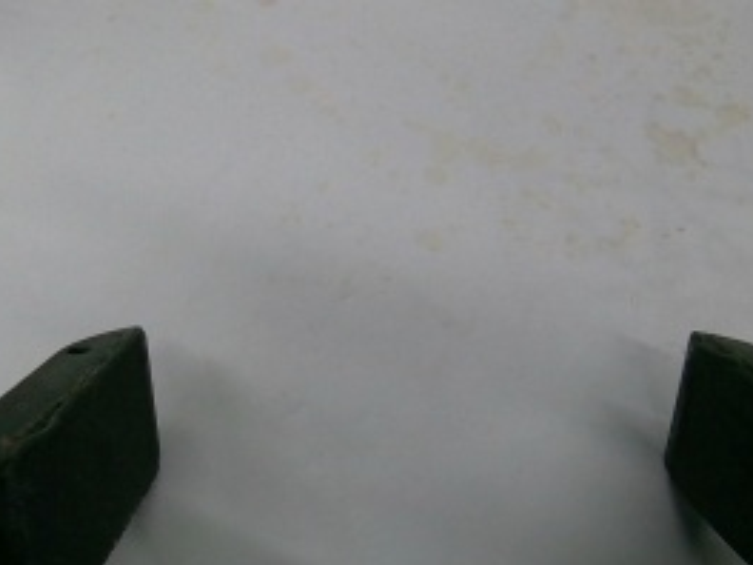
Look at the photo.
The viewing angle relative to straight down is 32°.
